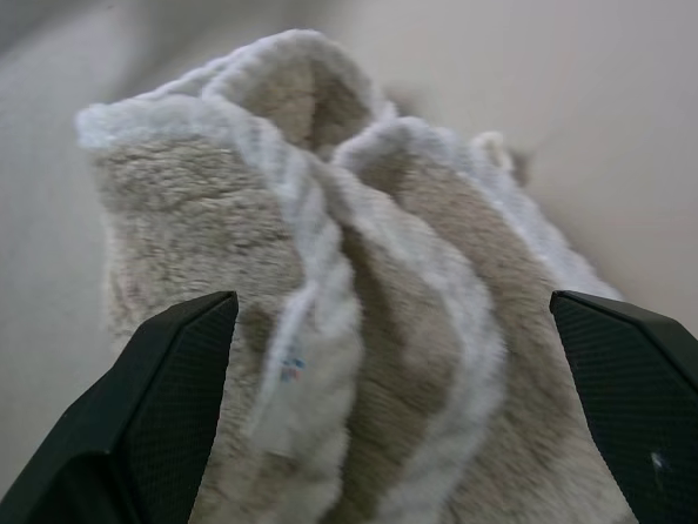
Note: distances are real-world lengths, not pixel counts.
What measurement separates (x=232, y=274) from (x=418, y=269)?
4.6 centimetres

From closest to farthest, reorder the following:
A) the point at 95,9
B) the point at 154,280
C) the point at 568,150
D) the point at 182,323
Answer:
1. the point at 182,323
2. the point at 154,280
3. the point at 568,150
4. the point at 95,9

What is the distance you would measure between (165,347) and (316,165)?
5.9 cm

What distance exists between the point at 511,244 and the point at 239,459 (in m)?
0.088

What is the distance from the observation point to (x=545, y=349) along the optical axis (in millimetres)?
114

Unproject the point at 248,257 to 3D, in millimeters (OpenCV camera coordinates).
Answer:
(-22, -1, 104)

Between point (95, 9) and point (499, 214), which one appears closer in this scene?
point (499, 214)

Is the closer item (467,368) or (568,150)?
(467,368)

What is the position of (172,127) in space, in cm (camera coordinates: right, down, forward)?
(-3.9, -3.0, 10.2)

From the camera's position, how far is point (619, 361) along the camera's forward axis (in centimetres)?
7.8

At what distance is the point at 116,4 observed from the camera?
23.5 cm

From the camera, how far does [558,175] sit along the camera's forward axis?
15.0 centimetres

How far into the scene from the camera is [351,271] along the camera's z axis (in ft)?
0.348

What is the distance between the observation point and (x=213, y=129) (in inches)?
4.01

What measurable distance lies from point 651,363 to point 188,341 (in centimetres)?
7.2

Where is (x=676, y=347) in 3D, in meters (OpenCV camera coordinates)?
(0.049, 0.013, 0.069)

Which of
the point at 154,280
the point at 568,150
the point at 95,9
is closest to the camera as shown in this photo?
the point at 154,280

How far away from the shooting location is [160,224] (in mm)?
104

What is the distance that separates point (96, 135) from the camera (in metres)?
0.103

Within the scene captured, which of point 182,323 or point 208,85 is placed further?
point 208,85

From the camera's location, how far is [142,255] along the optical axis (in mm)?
106

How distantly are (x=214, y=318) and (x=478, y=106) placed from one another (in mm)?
127

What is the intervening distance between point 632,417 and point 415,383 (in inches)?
1.86
